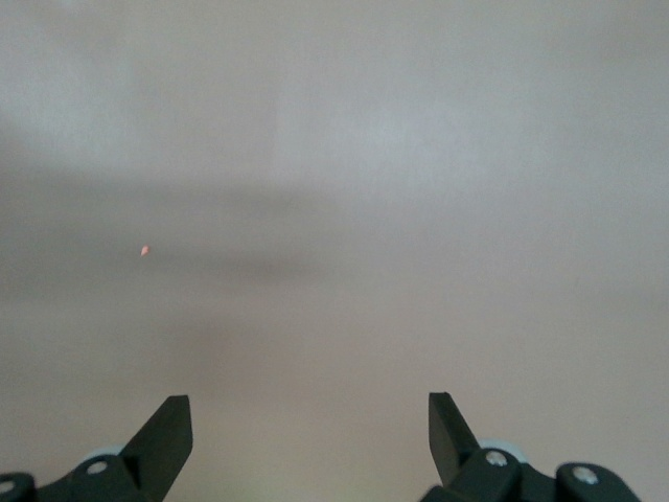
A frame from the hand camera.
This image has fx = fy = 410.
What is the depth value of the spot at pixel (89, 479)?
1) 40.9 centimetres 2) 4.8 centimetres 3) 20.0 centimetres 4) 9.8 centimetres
4
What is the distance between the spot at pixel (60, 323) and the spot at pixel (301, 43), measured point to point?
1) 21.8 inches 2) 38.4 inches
1
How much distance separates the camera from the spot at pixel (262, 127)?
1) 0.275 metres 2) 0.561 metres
2
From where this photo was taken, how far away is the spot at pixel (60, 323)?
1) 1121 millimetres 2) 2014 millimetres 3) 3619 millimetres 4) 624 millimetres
4
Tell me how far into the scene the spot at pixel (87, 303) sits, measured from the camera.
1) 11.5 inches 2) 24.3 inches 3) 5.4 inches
2
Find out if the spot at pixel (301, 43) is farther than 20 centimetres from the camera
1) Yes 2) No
1
